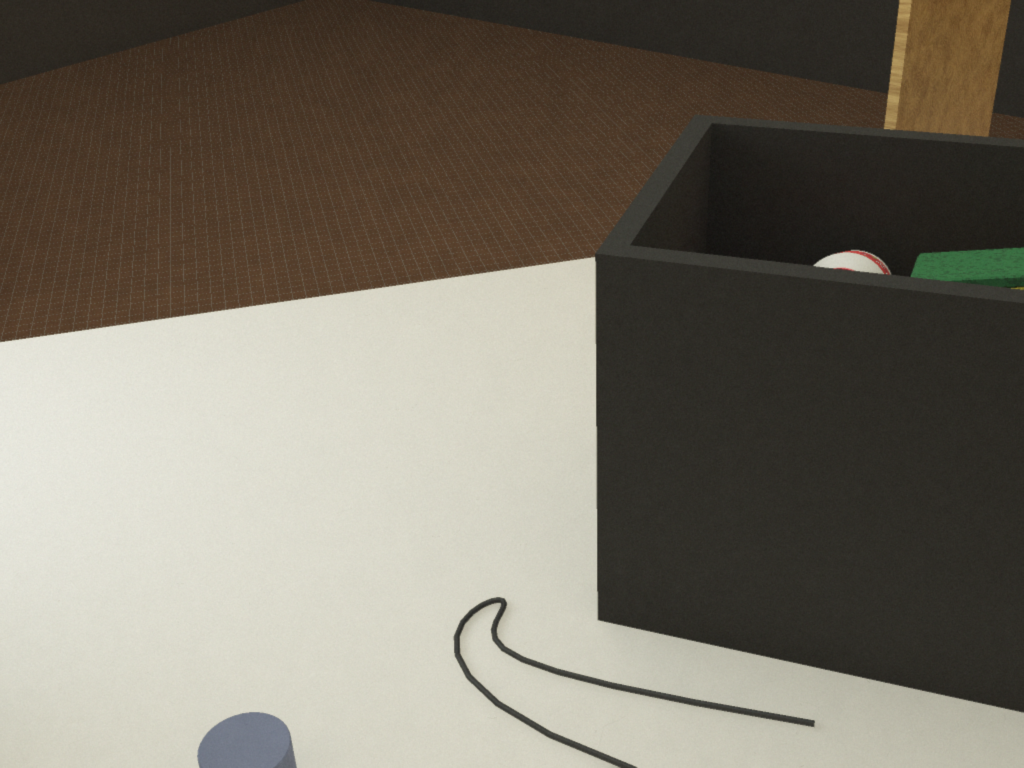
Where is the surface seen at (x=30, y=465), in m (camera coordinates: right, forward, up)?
(-0.325, 0.813, -0.055)

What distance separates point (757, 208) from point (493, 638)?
29.2cm

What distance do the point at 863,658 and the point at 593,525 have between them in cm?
18.6

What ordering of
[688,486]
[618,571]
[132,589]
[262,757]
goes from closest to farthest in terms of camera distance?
1. [262,757]
2. [688,486]
3. [618,571]
4. [132,589]

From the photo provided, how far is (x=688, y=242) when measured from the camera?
2.228ft

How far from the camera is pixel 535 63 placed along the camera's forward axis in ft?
12.656

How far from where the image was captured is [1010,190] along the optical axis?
2.139 feet

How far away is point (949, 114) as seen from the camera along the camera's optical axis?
89.9cm

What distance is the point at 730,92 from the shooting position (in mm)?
3521

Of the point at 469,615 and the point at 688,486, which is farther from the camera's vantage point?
the point at 469,615

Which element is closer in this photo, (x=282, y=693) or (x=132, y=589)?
(x=282, y=693)

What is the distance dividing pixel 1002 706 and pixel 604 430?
0.238 metres

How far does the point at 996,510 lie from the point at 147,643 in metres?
0.441

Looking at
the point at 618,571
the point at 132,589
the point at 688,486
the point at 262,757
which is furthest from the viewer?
the point at 132,589

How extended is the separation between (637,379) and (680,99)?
305.6 centimetres

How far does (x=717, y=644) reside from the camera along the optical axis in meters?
0.638

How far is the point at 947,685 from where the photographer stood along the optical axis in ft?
1.962

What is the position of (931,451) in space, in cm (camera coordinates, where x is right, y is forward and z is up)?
(18.7, 53.7, -3.0)

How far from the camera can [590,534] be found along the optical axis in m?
0.724

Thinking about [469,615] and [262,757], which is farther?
[469,615]

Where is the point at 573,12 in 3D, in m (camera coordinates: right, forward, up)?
(0.208, 4.064, 1.254)

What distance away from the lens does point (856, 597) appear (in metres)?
0.591

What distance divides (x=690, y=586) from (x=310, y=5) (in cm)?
441.2
